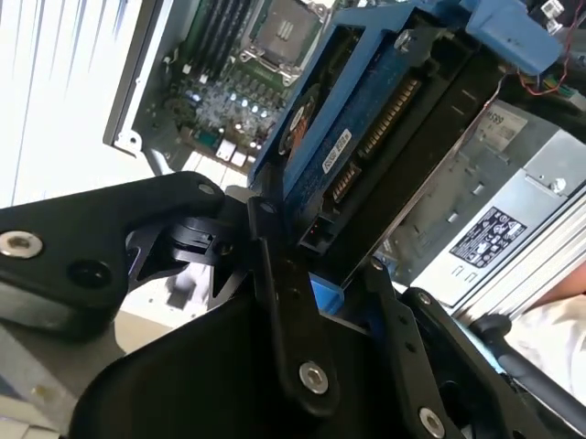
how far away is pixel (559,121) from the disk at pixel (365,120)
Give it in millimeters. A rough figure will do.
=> 389
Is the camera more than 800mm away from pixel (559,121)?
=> nope
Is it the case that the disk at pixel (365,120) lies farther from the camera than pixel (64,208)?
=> yep
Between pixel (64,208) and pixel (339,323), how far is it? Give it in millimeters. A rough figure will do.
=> 67
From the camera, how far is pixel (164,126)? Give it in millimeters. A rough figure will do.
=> 382
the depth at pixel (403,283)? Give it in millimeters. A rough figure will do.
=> 408
